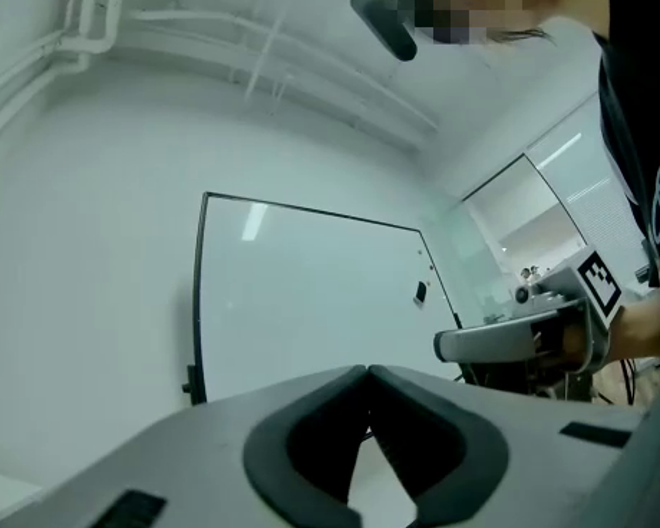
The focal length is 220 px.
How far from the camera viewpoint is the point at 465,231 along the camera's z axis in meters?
1.625

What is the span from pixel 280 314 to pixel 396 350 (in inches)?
16.46

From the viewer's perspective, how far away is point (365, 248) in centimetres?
87.2

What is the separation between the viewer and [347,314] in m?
0.696

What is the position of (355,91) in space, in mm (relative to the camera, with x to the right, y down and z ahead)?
(178, -1640, 1717)

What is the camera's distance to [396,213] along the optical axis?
5.361 ft

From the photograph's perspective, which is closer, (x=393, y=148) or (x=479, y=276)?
(x=479, y=276)

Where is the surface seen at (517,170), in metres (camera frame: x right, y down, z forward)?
(1.734, -0.908, 1.475)

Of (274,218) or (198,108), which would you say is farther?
(198,108)

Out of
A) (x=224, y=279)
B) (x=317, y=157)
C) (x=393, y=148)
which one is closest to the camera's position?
(x=224, y=279)

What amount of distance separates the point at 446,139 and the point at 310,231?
7.466 feet

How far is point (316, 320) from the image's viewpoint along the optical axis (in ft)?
2.093

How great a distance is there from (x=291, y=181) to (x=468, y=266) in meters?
1.305

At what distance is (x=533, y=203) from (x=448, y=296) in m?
1.479

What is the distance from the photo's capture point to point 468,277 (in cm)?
124.1

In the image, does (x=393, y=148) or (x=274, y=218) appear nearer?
(x=274, y=218)

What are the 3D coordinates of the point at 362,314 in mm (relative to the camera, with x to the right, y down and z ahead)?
(107, 174, 718)

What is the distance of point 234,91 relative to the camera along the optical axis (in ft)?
4.648

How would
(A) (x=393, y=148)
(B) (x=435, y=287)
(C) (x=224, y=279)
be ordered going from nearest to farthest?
(C) (x=224, y=279), (B) (x=435, y=287), (A) (x=393, y=148)

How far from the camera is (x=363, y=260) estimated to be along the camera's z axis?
0.836m

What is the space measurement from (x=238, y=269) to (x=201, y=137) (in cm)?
100.2

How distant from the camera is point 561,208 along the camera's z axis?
118.0cm

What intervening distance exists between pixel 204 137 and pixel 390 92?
64.69 inches
